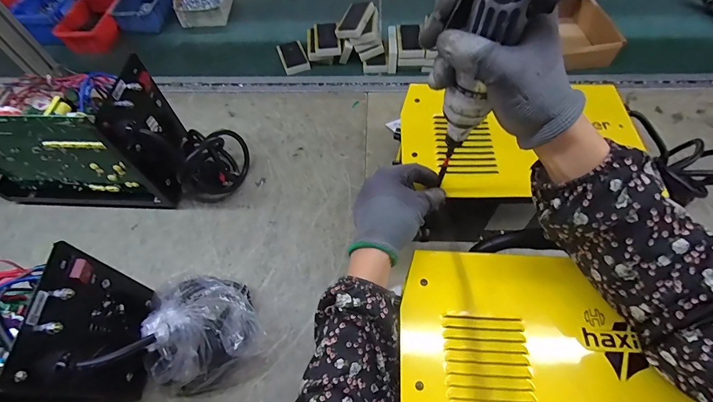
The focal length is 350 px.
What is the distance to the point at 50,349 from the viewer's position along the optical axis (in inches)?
12.00

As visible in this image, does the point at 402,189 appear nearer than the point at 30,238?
Yes

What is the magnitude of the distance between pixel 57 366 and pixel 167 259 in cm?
24.8

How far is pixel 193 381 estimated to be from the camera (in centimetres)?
42.5

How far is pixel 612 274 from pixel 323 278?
34.5 centimetres

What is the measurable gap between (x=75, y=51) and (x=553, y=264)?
1.019 metres

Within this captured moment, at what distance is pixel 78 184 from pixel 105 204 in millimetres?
47

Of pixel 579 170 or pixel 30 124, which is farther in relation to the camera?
pixel 30 124

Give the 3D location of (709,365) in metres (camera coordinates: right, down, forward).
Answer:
(0.255, 0.119, 0.256)

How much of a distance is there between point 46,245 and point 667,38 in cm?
129.5

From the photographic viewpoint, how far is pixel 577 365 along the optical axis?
0.363 m

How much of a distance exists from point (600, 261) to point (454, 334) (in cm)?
14.4

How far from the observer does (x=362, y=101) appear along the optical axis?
0.692 metres

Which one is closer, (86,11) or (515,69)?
(515,69)

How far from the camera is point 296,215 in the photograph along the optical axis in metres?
0.568

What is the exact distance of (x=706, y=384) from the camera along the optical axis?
0.263 meters

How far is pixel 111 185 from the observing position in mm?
557

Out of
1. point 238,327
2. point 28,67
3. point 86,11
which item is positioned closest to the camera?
point 238,327

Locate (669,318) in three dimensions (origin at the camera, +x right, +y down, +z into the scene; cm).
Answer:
(25.3, 9.4, 28.5)

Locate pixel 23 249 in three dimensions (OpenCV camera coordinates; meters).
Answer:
(-0.522, 0.077, 0.554)

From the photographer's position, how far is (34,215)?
601 mm

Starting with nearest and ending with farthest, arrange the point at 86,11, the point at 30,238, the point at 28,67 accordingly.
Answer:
1. the point at 30,238
2. the point at 28,67
3. the point at 86,11

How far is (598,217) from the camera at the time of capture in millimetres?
269
